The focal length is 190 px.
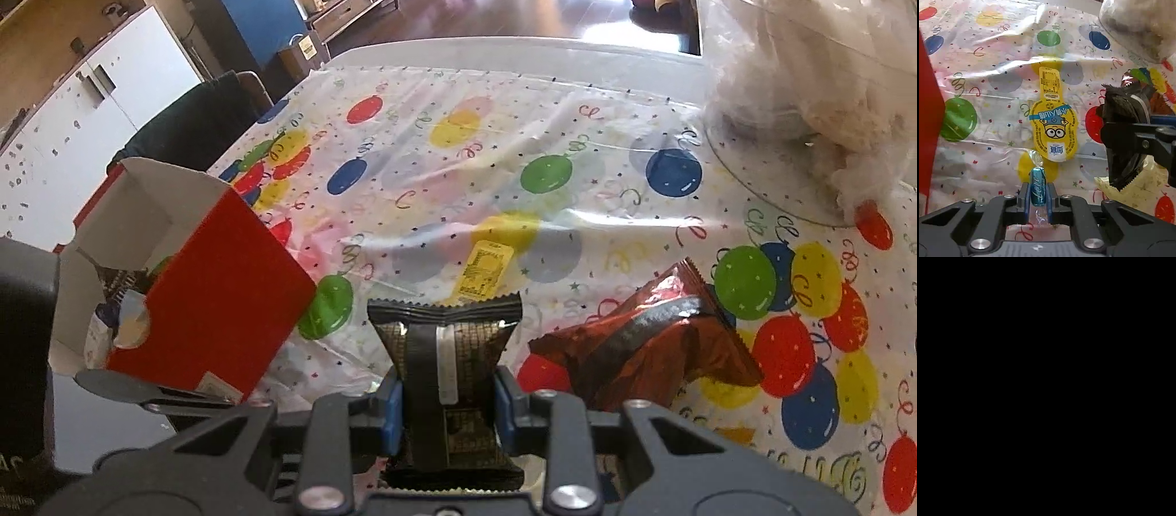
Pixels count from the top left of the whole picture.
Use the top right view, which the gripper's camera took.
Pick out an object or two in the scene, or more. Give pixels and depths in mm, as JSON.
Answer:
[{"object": "yellow cartoon-label pouch", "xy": [1054, 127], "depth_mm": 199}, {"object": "balloon-print worktop", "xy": [993, 77], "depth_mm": 218}, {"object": "blue wrapped candy", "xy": [1037, 188], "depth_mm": 125}]

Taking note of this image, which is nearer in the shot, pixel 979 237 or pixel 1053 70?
pixel 979 237

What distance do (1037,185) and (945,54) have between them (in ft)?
0.692

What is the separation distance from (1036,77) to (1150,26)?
25.1 cm

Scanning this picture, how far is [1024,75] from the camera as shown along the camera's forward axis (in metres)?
0.230

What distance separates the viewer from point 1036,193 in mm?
124

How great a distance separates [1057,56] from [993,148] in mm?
161

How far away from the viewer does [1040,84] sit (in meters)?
0.228

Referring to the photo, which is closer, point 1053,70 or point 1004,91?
point 1004,91

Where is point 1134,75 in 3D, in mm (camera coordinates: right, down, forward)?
(146, -89, 291)

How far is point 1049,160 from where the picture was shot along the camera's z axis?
7.47 inches

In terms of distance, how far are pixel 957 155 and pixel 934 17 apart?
26.2cm

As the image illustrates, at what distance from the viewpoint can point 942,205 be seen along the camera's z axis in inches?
5.67

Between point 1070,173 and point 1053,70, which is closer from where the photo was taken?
point 1070,173

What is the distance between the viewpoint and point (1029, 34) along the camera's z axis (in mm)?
271

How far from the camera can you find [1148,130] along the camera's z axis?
0.102 meters

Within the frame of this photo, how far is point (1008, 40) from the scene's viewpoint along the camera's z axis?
10.02 inches

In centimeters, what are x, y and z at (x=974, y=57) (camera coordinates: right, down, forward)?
(-9.3, -9.4, 22.7)
